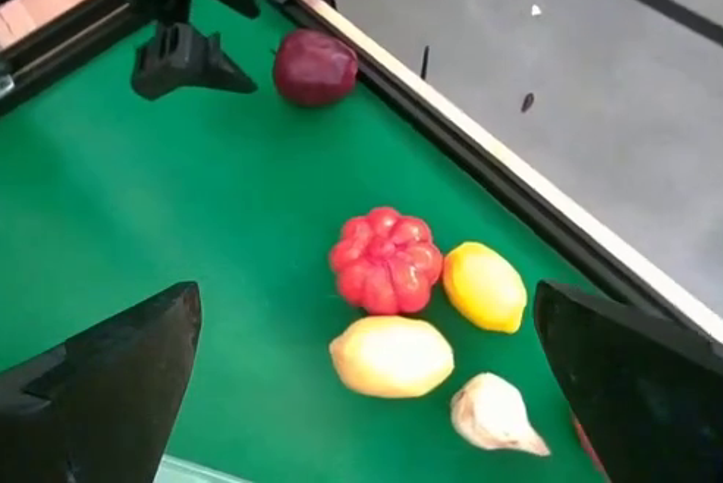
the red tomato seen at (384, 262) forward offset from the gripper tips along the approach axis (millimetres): 205
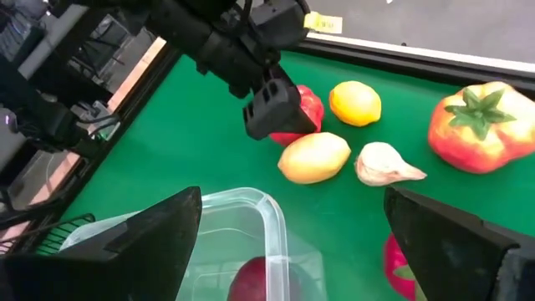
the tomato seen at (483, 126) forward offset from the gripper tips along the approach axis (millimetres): 116
